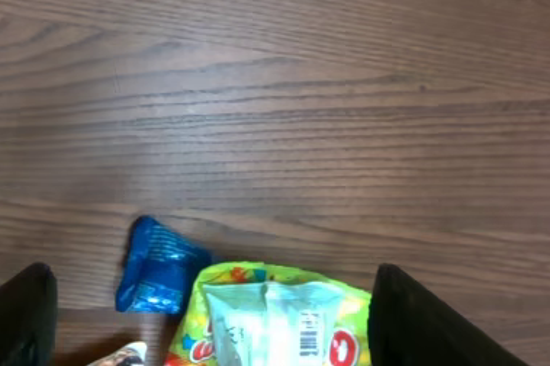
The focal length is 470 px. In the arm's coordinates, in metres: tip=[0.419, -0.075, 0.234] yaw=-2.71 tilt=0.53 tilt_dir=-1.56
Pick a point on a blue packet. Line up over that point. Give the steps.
Blue packet: at (166, 265)
Going straight down, the gripper lands at: (125, 180)
Offset right in the image ≈ 0.026 m
Offset up in the image ≈ -0.054 m
Image right, in the arm's axes = (cos(yaw), sin(yaw)) = (cos(-2.71), sin(-2.71)) = (-0.908, -0.418)
Image up, in the arm's axes = (-sin(yaw), cos(yaw)) = (0.418, -0.908)
Move = offset right · image right + offset up · image up = 0.026 · (-0.908, -0.418) + (-0.054) · (0.418, -0.908) = (-0.046, 0.038) m
Goal = tip + move = (0.419, -0.075) + (-0.046, 0.038) = (0.373, -0.037) m
Distance to move = √((-0.046)² + 0.038²) = 0.060 m
Lined up before moving (within 0.02 m)? 0.060 ≥ 0.02, so no
